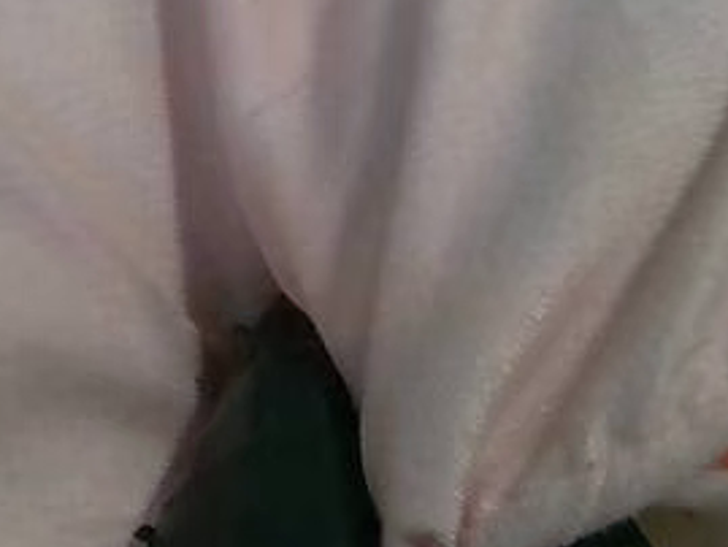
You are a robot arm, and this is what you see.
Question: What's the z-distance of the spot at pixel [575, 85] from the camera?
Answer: About 7.7 cm

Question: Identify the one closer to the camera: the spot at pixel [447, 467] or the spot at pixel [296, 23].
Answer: The spot at pixel [447, 467]

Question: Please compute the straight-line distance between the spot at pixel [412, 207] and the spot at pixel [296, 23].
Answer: About 2.9 cm

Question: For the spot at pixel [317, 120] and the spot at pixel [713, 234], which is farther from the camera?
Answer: The spot at pixel [317, 120]

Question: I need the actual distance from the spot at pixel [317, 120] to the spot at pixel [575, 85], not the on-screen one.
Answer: About 2.3 cm

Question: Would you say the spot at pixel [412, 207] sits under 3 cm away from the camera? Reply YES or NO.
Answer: NO

